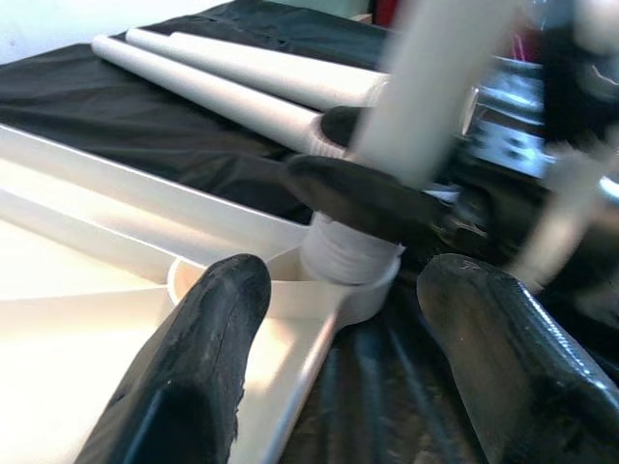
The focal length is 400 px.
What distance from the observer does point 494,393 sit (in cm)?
6.9

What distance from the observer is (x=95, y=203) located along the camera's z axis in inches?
10.56

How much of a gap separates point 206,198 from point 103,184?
8.7 centimetres

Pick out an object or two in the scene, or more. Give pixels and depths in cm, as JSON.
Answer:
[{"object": "round corner socket", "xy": [353, 294], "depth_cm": 18.7}]

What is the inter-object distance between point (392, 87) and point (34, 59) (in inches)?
18.80

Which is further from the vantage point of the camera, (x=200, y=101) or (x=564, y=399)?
(x=200, y=101)

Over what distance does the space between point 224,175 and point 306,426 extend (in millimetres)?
177

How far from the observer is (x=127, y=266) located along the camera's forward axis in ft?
0.691

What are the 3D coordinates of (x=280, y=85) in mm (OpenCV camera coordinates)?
(-30, -129, 351)

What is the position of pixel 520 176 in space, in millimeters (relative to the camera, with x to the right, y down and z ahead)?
(68, -18, 131)

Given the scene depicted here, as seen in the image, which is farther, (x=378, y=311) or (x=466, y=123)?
(x=378, y=311)

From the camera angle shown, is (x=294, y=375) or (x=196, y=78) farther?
(x=196, y=78)

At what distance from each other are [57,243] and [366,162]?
17.7cm

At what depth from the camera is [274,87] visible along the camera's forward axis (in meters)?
0.354

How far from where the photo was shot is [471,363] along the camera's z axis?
3.06 inches

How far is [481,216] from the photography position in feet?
0.464

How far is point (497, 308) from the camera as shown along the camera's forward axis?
70mm

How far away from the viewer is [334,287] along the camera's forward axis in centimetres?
18.8
